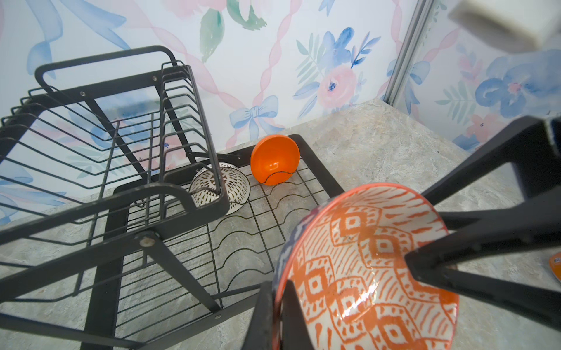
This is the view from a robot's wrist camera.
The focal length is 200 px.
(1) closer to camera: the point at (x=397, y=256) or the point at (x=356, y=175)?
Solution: point at (x=397, y=256)
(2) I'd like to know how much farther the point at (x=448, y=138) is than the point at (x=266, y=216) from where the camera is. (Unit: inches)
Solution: 7.3
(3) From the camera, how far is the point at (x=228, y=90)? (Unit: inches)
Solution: 18.7
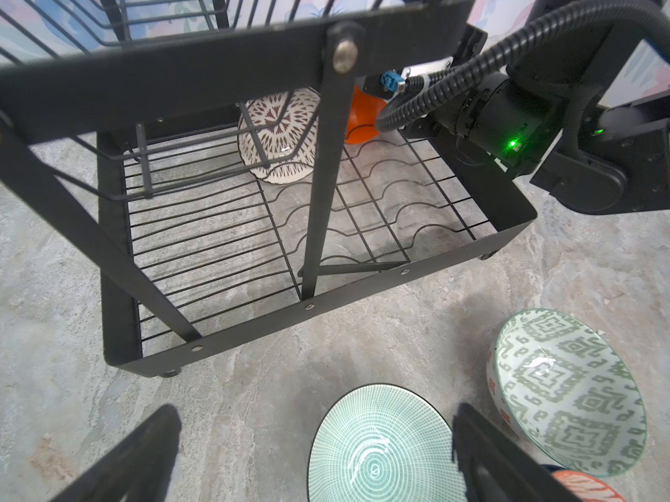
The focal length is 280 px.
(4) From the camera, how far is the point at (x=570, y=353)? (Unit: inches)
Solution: 11.1
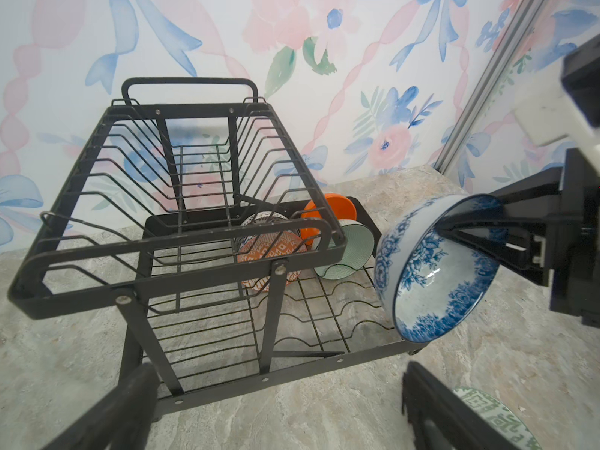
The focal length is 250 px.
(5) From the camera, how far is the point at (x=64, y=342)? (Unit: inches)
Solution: 12.8
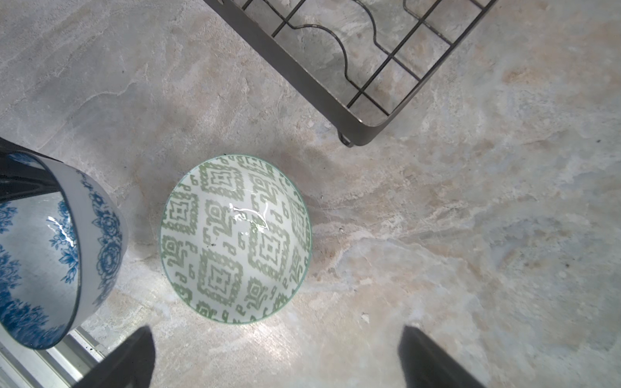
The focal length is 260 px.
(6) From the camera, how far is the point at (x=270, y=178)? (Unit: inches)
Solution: 8.0
